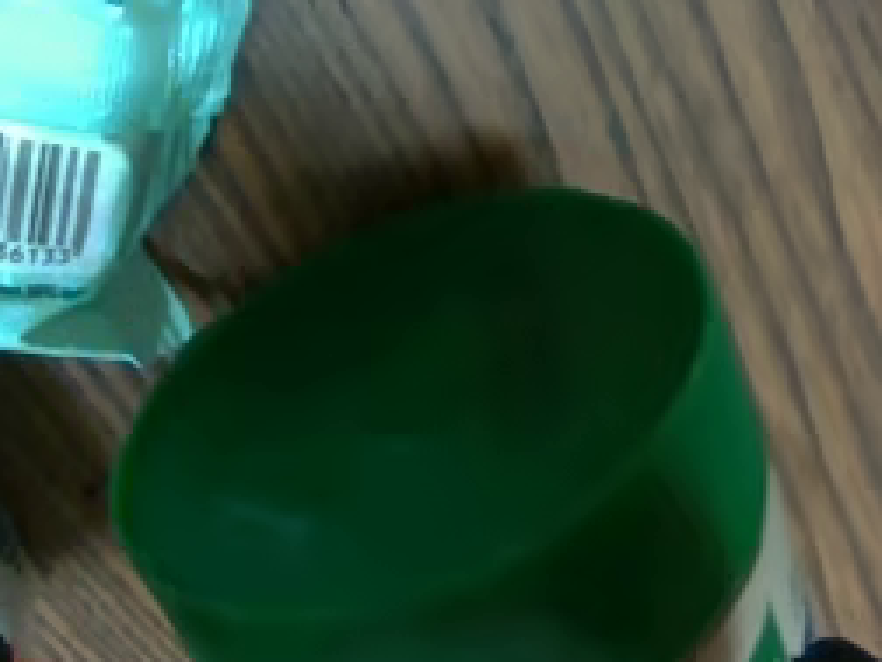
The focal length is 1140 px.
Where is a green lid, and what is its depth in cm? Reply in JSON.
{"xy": [439, 488], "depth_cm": 10.6}
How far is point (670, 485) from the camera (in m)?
0.102
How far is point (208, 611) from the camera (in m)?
0.106
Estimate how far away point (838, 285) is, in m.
0.171
